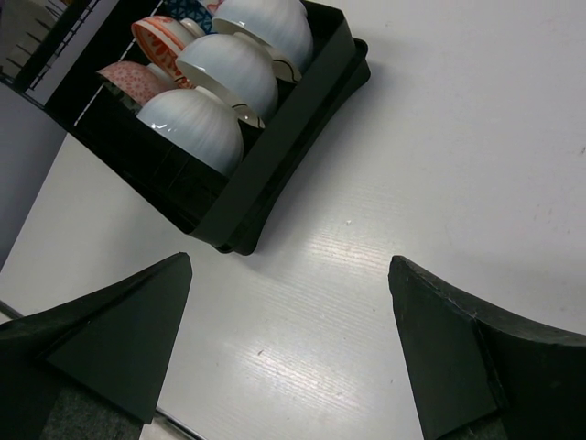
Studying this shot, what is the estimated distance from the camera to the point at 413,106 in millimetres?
421

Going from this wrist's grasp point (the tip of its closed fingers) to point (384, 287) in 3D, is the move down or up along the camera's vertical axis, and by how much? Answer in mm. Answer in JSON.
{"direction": "down", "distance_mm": 53}

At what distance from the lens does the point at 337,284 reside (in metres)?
0.393

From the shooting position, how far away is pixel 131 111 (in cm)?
52.5

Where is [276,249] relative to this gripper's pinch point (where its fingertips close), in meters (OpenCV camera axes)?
(-0.023, 0.020, 0.287)

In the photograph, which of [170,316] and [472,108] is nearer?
[170,316]

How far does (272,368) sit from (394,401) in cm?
13.2

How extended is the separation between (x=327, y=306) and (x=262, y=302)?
80mm

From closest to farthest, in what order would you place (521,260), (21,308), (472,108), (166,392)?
(521,260) < (472,108) < (166,392) < (21,308)

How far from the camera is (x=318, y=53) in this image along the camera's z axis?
396 mm

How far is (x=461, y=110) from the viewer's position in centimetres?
39.7

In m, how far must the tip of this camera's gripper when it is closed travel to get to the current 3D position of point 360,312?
0.249

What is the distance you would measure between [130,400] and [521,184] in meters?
0.374

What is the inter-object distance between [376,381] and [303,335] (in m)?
0.089

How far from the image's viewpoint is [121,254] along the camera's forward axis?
0.539 metres

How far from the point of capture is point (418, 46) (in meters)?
0.442

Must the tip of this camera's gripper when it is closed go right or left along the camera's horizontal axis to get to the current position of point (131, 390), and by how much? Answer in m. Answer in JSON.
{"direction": "left", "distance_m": 0.042}

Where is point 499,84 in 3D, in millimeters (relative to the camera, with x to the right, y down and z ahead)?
(217, -145, 388)

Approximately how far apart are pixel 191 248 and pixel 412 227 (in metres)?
0.289

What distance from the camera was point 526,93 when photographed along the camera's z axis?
374mm

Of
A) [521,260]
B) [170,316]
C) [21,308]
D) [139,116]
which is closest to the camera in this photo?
[170,316]

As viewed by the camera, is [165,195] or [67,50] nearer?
[165,195]

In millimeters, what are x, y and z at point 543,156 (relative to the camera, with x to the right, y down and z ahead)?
(239, -61, 350)

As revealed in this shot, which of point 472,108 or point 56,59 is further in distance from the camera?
point 56,59

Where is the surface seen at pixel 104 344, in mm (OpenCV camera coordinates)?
(-47, 30, 86)

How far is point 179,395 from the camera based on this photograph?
42.9 cm

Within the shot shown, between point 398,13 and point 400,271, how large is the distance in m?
0.455
